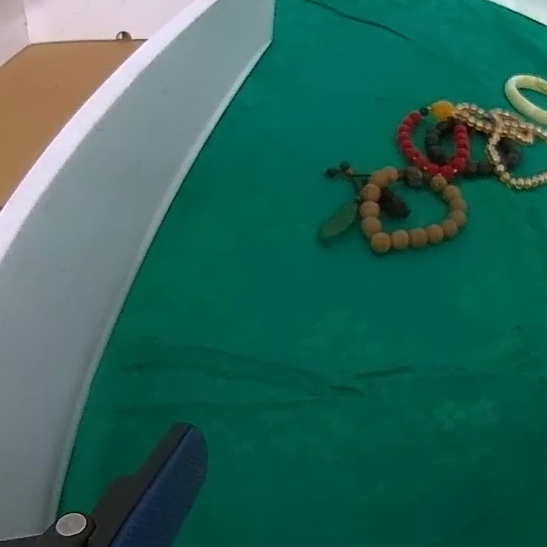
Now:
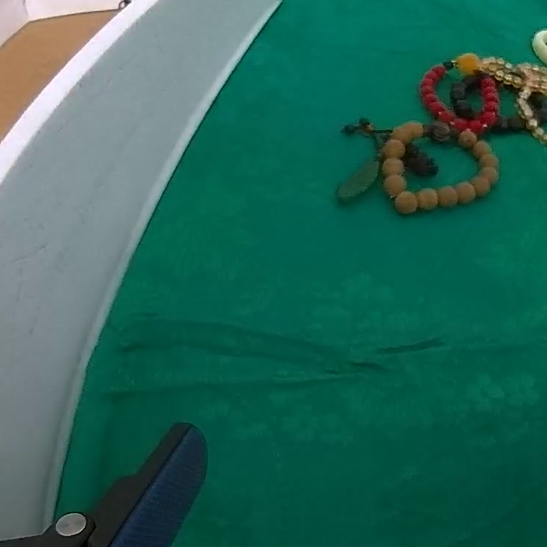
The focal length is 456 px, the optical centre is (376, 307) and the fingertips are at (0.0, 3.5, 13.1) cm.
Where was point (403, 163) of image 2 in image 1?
[379, 206]
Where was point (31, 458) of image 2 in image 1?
[37, 465]
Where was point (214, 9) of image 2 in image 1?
[212, 55]
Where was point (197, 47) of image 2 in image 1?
[196, 91]
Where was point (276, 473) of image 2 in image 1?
[265, 485]
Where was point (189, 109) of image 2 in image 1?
[186, 145]
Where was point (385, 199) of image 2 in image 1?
[362, 239]
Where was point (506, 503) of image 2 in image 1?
[468, 515]
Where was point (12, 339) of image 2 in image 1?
[31, 357]
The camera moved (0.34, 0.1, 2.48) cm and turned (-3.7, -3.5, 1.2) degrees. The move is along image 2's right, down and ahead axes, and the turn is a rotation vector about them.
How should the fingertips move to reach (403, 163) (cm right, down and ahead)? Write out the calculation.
Same point in image 1: (379, 206)
Lens distortion: too large to triangulate
Depth by eye ≈ 25.3 cm
Right of the camera ≈ 1.5 cm
Down from the camera ≈ -8.3 cm
Offset = (right, down, depth) - fingertips = (1.5, -8.3, 25.3) - (0.0, 3.5, 13.1) = (1.5, -11.8, 12.2) cm
Between the fingers? no
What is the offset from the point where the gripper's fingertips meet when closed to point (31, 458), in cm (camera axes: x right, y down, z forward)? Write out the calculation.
Same point in image 1: (37, 465)
Lens distortion: too large to triangulate
Depth by eye ≈ 13.4 cm
Right of the camera ≈ -13.6 cm
Down from the camera ≈ 6.0 cm
Offset = (right, down, depth) - fingertips = (-13.6, 6.0, 13.4) - (0.0, 3.5, 13.1) = (-13.6, 2.5, 0.3) cm
Between the fingers? no
